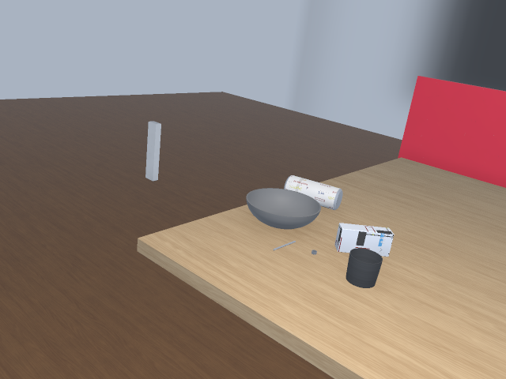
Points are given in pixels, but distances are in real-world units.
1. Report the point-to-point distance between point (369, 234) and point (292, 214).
19.9 cm
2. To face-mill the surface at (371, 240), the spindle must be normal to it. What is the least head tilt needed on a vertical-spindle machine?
90 deg
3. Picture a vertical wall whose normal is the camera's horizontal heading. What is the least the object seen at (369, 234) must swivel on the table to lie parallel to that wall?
2 deg
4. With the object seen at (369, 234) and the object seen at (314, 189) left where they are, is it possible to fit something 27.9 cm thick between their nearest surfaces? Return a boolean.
False
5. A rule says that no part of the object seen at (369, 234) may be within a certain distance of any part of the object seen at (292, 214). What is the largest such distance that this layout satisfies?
5.4 cm
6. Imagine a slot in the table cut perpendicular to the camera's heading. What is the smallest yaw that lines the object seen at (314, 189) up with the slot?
28 deg
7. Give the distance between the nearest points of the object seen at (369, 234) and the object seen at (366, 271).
7.3 cm
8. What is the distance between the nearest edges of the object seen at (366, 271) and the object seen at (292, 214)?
14.0 cm
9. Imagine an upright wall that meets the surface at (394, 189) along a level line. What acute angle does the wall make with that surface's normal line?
0 deg
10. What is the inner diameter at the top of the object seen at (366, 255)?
5.3 cm
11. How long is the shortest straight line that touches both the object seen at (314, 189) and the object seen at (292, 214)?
6.0 cm
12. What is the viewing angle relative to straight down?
70 deg
